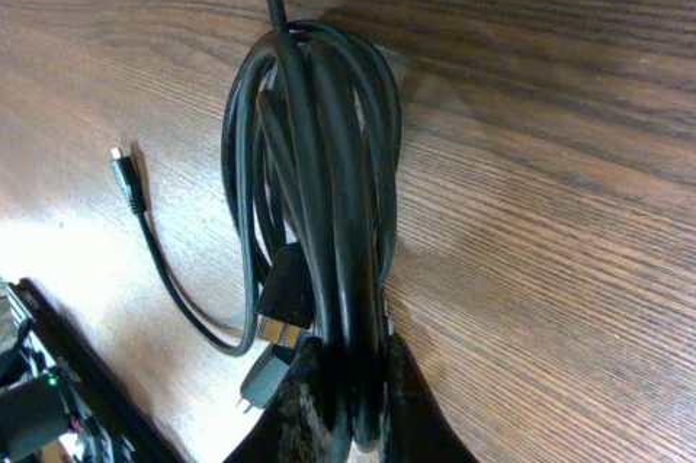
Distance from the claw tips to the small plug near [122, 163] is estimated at 10.4 in.
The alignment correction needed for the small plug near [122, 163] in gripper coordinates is 5.7 in to the left and 1.4 in down.
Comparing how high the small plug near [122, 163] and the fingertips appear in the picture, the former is higher.
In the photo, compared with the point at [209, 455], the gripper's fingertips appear higher.
